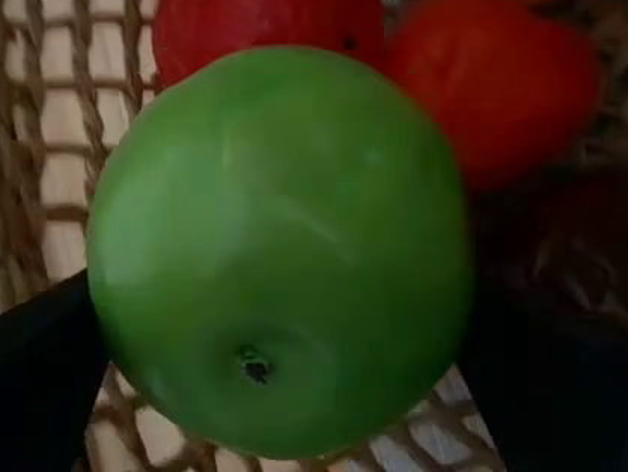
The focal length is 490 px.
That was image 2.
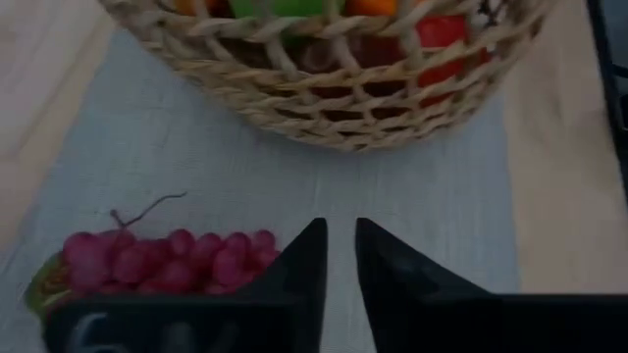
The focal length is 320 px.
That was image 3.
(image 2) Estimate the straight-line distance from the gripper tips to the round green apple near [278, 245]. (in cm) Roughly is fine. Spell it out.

Four centimetres

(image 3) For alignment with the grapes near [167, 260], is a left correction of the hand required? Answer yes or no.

Yes

